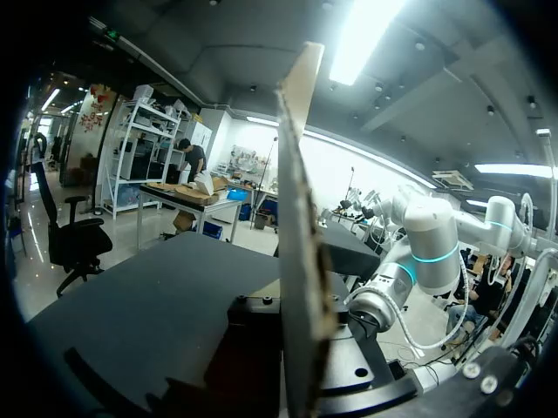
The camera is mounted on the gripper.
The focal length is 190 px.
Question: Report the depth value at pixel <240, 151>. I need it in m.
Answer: 4.67 m

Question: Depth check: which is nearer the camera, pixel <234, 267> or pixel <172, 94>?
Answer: Pixel <234, 267>

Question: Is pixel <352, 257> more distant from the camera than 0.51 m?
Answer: Yes

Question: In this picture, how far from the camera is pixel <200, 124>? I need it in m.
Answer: 3.32 m

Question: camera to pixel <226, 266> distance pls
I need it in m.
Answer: 0.56 m

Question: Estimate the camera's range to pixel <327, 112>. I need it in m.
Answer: 4.14 m

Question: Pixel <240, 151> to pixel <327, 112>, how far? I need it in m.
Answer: 2.56 m

